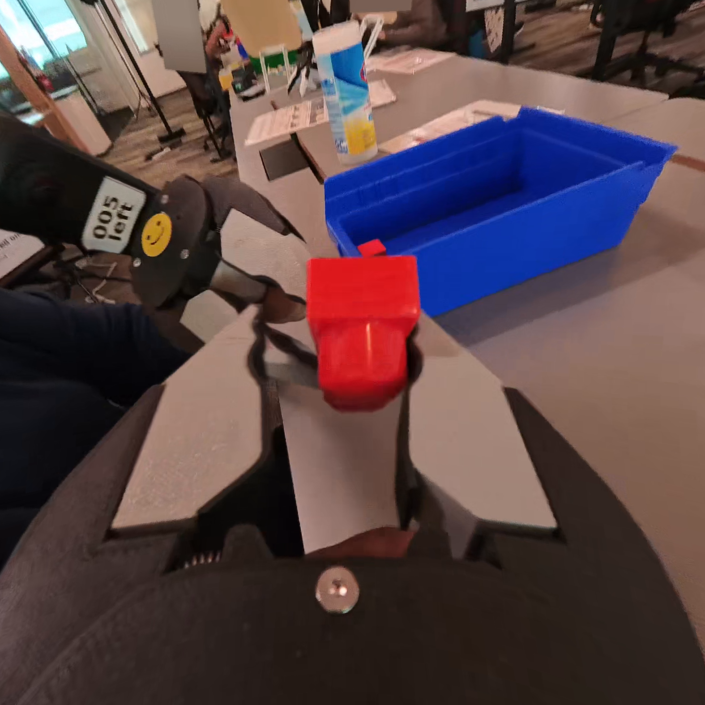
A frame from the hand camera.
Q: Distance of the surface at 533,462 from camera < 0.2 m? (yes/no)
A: yes
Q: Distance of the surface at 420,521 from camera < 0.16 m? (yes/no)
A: yes
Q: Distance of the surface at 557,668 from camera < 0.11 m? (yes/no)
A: yes
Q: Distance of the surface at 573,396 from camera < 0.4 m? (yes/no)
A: yes
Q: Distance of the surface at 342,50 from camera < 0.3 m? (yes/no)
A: no
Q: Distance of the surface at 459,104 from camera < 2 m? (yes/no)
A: yes
